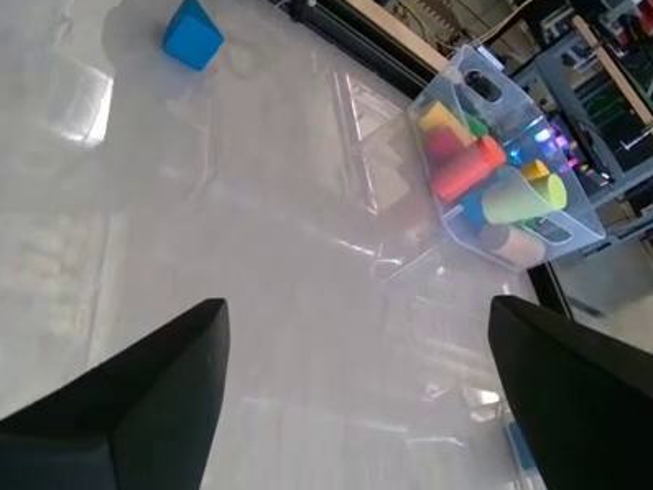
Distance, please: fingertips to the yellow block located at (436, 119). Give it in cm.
43.5
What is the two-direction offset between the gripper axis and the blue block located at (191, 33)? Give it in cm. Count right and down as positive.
(-8.4, -5.7)
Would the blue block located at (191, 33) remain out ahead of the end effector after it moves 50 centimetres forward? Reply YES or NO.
NO
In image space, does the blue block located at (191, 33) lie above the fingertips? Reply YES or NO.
YES
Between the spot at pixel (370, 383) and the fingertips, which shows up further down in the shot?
the spot at pixel (370, 383)
